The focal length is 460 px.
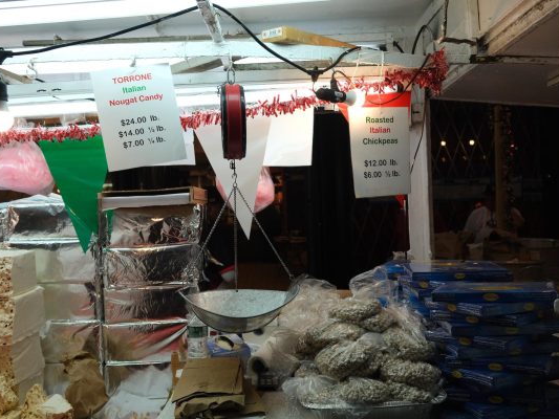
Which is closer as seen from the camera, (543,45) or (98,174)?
(543,45)

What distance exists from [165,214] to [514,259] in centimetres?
288

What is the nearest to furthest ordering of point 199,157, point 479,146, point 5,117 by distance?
point 5,117 → point 479,146 → point 199,157

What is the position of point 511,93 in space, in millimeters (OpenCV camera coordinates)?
(1638, -820, 3291)

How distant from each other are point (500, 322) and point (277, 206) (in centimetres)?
547

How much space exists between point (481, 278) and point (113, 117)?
1.92 metres

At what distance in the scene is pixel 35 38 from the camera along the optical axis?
3.23 m

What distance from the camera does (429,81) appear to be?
8.37 feet

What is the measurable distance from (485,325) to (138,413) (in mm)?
2554

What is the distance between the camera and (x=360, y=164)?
2.81 metres

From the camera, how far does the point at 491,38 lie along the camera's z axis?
7.94 ft

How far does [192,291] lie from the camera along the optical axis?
3244mm

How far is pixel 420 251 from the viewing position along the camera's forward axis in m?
3.45

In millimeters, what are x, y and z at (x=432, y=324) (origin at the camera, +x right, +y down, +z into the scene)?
(626, 470, 1897)

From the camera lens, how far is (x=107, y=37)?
7.15 feet

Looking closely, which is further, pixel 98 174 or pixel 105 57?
pixel 98 174

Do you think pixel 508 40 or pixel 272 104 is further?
pixel 272 104

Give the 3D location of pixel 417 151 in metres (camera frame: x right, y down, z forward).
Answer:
(1.00, -0.42, 3.34)

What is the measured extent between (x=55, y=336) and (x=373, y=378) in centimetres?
272

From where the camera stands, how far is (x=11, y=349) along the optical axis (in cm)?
279

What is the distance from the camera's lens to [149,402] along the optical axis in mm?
3314

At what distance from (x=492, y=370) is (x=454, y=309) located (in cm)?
24

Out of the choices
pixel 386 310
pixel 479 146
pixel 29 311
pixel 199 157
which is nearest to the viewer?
pixel 386 310
